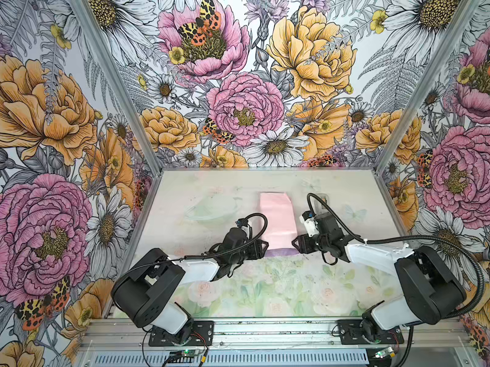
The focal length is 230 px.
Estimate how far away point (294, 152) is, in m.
1.212
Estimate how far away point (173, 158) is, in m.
1.237
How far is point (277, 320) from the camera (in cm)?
78.8
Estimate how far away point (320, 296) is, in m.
0.833
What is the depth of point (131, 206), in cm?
104.4
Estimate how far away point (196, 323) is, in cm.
76.3
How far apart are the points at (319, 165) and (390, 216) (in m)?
0.432
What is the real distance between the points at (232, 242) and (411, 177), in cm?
85.3
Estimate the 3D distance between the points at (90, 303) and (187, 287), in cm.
31.3
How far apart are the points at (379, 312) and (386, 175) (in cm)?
81.6
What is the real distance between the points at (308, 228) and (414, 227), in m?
0.524
